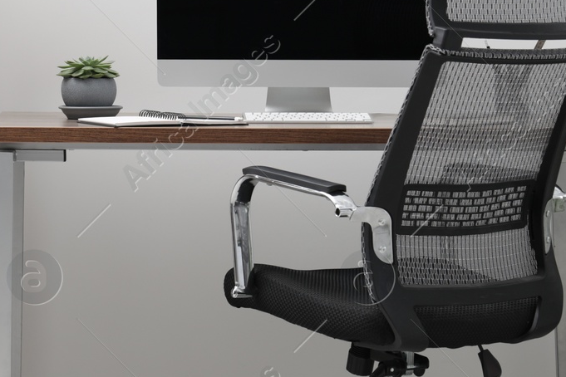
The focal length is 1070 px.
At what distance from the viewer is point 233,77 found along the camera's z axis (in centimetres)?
283

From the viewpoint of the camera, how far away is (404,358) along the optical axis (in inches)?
97.0

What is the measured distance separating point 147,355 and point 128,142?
3.15 feet

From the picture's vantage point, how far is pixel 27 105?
3.06 m

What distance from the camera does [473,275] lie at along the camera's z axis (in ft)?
7.53

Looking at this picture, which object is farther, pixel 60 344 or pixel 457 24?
pixel 60 344

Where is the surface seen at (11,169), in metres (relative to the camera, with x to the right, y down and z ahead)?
(-0.63, -0.04, 2.45)

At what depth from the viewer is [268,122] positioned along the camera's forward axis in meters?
2.61

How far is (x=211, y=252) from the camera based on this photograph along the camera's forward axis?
316 cm

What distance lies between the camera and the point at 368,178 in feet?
10.6

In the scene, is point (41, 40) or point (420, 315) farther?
point (41, 40)

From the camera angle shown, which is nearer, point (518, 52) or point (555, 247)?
point (518, 52)

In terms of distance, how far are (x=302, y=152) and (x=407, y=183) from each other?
98cm

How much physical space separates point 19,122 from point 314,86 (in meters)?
0.80

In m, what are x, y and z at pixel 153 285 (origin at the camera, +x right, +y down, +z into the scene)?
(-0.38, 0.28, 3.16)

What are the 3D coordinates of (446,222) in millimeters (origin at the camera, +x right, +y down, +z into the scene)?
(336, 69, 2254)

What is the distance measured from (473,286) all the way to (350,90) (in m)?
1.03

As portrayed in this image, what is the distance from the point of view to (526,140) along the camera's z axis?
7.46 ft

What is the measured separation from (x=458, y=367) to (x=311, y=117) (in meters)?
0.98

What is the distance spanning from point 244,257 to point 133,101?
91 centimetres

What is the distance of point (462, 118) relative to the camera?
2176mm
